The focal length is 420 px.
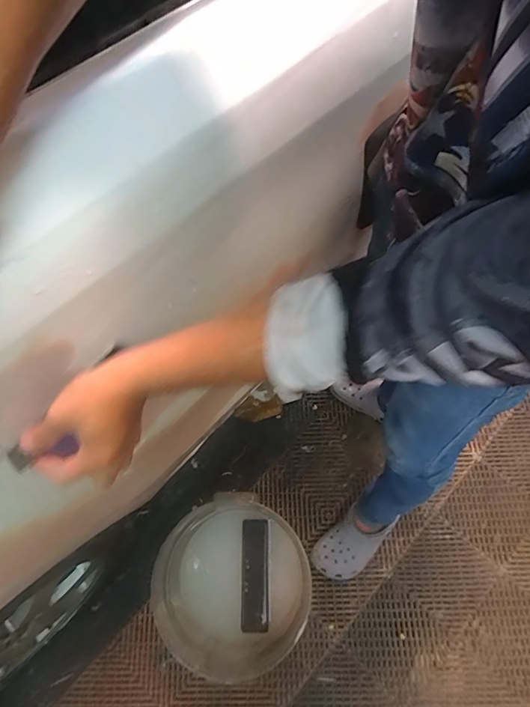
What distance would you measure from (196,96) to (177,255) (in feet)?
0.449

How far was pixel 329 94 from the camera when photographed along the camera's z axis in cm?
43.8

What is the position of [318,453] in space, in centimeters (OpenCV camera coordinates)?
(15.4, 28.7, 120.1)

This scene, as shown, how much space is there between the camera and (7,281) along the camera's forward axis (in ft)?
1.022

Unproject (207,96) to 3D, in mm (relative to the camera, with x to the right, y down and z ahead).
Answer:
(-49, -219, 358)

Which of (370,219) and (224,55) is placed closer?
(224,55)

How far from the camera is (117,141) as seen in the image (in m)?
0.330

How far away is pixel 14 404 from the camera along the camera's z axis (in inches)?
14.78

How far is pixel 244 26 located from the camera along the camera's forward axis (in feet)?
1.204

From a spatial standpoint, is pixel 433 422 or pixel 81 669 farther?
pixel 81 669

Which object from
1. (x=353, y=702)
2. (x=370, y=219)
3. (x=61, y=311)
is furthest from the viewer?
(x=353, y=702)

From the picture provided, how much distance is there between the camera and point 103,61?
31.4 cm

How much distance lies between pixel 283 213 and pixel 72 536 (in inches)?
20.81

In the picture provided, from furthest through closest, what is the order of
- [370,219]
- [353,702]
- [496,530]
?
[496,530], [353,702], [370,219]

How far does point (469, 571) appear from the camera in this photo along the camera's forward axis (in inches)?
42.07

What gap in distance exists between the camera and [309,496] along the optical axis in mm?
1158

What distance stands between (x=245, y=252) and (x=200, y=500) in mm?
873

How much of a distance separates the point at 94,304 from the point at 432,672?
1139 mm

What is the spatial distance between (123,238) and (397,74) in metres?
0.393

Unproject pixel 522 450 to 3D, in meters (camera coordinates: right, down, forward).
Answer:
(0.739, 0.278, 1.198)

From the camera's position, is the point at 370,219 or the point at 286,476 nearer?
the point at 370,219

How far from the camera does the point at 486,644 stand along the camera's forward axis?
1.011 metres

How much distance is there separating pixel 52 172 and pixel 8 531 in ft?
1.302
